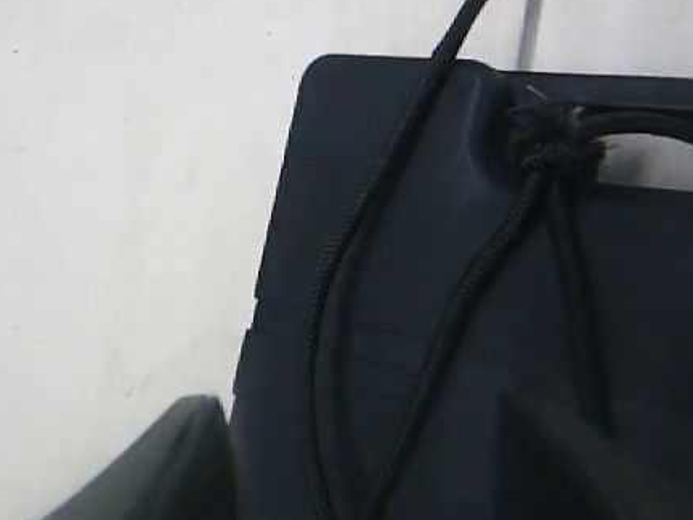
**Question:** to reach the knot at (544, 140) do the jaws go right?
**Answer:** yes

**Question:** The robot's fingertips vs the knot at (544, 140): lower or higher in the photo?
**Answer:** lower

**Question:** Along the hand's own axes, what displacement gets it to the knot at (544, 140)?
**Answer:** right 0.059 m, up 0.024 m, forward 0.147 m

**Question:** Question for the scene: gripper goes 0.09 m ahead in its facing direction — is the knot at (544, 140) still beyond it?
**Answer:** yes

